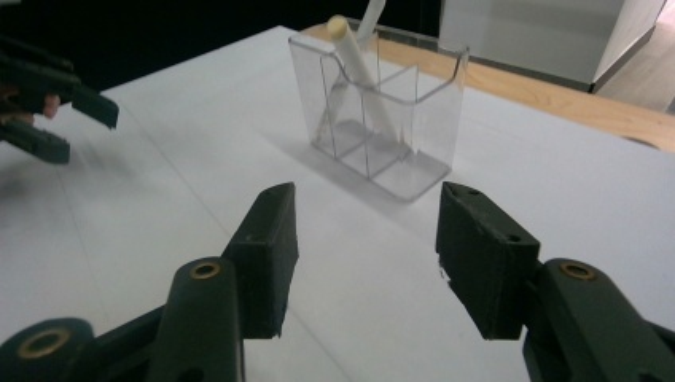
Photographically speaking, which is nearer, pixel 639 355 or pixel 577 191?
pixel 639 355

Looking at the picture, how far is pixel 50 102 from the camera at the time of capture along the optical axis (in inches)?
11.74

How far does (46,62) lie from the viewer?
29.6 centimetres

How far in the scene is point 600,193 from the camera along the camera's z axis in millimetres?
247

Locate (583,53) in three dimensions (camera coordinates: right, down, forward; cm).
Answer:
(94.8, -53.1, 131.3)

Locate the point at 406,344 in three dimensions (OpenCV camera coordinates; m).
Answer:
(0.038, 0.082, 0.186)

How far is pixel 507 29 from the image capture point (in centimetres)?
150.4

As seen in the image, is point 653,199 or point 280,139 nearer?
point 653,199

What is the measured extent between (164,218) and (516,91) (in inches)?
15.55

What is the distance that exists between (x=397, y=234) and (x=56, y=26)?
3.697ft

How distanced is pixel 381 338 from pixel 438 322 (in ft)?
0.110

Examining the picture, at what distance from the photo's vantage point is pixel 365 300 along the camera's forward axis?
20.8 cm

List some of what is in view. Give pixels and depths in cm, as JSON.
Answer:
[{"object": "organiser", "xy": [382, 120], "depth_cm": 23.0}]

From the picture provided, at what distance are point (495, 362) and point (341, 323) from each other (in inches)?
3.25

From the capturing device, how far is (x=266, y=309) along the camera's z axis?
7.7 cm

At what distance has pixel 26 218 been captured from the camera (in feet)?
0.990

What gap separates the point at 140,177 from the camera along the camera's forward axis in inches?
12.91

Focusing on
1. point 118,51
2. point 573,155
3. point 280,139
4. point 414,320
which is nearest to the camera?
point 414,320
